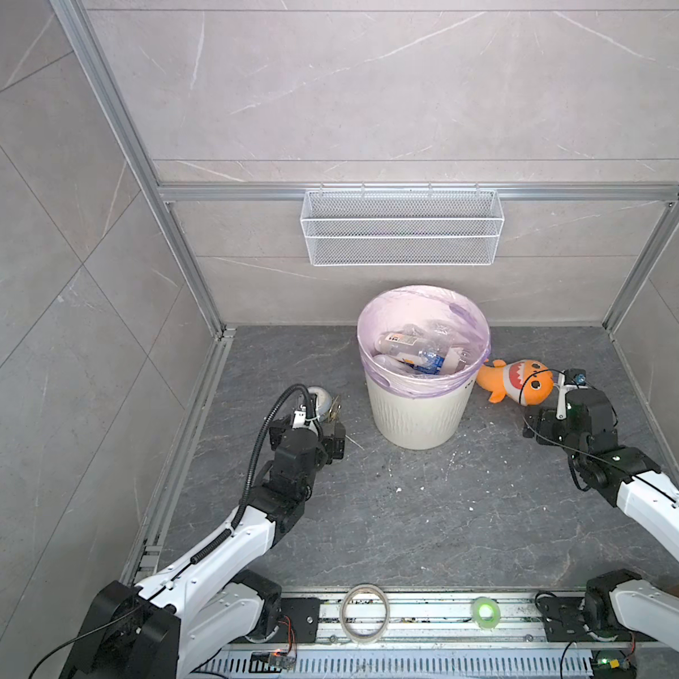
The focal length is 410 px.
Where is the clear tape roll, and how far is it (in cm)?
(364, 615), 77.0 cm
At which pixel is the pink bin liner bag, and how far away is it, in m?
(416, 342), 0.849 m
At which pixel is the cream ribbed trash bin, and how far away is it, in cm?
(406, 421), 86.4 cm
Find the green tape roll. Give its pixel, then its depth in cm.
(486, 613), 76.7 cm
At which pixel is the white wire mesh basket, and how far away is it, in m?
(359, 232), 0.952 m
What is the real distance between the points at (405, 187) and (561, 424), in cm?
59.2
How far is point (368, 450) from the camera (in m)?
0.971
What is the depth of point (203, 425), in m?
1.024
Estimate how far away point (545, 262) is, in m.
1.096
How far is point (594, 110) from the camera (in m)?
0.828
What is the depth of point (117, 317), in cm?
82.9
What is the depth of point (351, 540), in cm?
84.9
